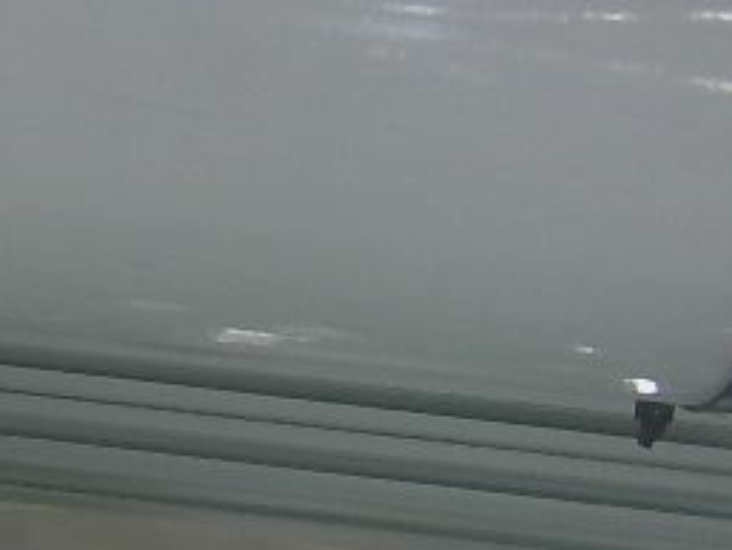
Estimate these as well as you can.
[request] Can you measure pixel column 246, row 477 to pixel column 212, row 232?
(a) 0.08 meters
(b) 0.18 meters
(c) 0.04 meters
[reply] (b)
[request] Find the distance between pixel column 403, row 463 and the camera.
(a) 0.74 meters
(b) 0.45 meters
[reply] (b)
[request] What's the depth to pixel column 246, row 477?
(a) 0.10 meters
(b) 0.28 meters
(c) 0.46 meters
(d) 0.17 meters
[reply] (c)
[request] Tell me how far into the scene pixel column 516, row 1 sits, measured from the camera.
(a) 0.29 meters
(b) 0.61 meters
[reply] (a)
[request] In this picture, how far from the camera is pixel column 633, row 514?
(a) 0.27 meters
(b) 0.46 meters
[reply] (b)
[request] Pixel column 212, row 232 — depth?
(a) 0.29 meters
(b) 0.14 meters
(c) 1.34 meters
(d) 0.63 meters
[reply] (a)
